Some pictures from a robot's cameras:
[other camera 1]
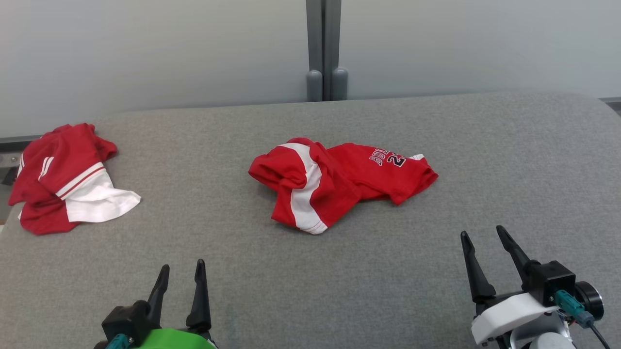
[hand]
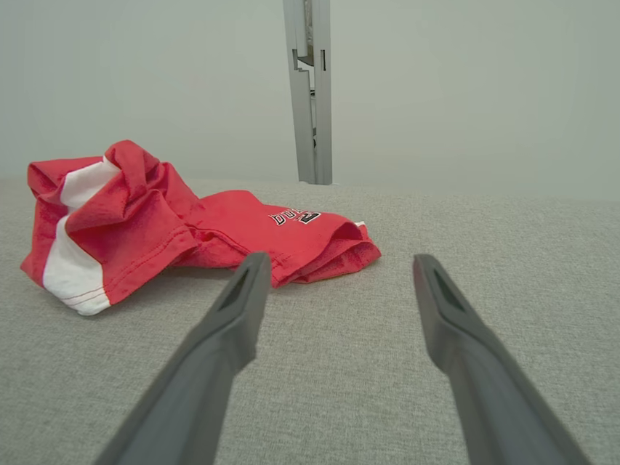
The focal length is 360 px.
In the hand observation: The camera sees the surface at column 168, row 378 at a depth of 7 cm.
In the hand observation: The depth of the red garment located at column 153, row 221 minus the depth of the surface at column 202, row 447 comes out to 20 cm.
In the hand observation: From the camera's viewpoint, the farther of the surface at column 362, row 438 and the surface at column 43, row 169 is the surface at column 43, row 169.
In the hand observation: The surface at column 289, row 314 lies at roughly 26 cm from the camera.
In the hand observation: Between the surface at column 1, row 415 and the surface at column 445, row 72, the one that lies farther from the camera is the surface at column 445, row 72.
